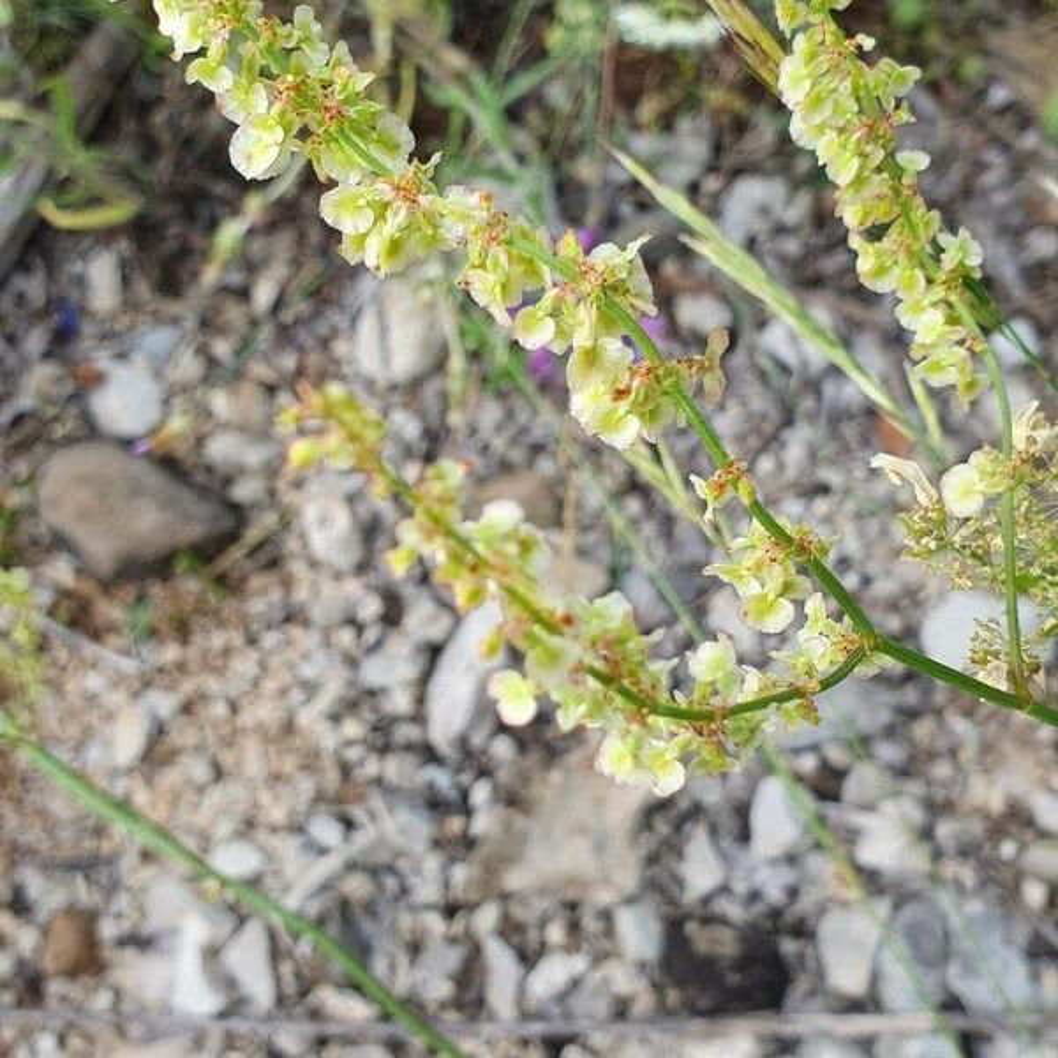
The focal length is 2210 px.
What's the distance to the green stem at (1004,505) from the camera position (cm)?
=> 27.4cm
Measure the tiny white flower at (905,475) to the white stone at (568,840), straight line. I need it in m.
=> 0.226m
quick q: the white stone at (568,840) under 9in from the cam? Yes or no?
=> no
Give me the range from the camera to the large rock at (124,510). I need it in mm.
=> 559mm
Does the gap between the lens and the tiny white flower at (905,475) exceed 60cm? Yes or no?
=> no
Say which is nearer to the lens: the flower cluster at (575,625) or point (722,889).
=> the flower cluster at (575,625)
